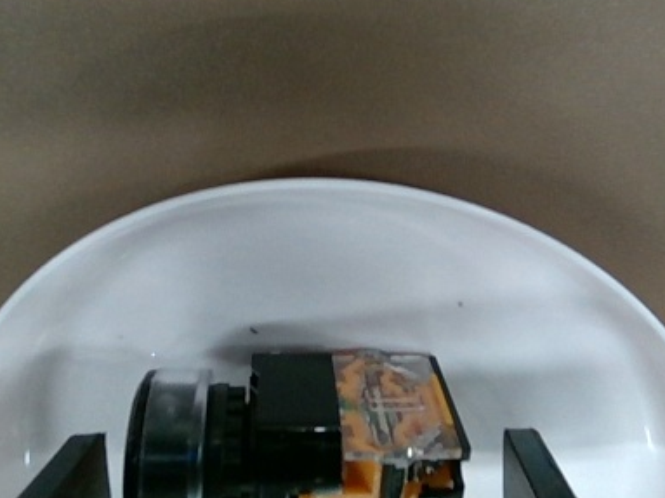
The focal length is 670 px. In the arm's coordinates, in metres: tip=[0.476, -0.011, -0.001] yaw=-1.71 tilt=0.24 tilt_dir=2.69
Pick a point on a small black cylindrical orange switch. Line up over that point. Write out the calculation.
Small black cylindrical orange switch: pixel (304, 452)
Spot straight below the gripper: (305, 443)
Offset right in the picture ≈ 0.004 m
Offset up in the picture ≈ 0.022 m
Picture right, in the arm's axes = (cos(yaw), sin(yaw)) = (cos(-1.71), sin(-1.71)) = (-0.139, -0.990)
Picture up, in the arm's axes = (-sin(yaw), cos(yaw)) = (0.990, -0.139)
Move = offset right * picture right + offset up * picture up = 0.004 * (-0.139, -0.990) + 0.022 * (0.990, -0.139) = (0.021, -0.007) m
Goal = tip + move = (0.476, -0.011) + (0.021, -0.007) = (0.497, -0.018) m
Distance to move = sqrt(0.021^2 + (-0.007)^2) = 0.022 m
Already lined up (within 0.02 m)? 0.022 >= 0.02, so no
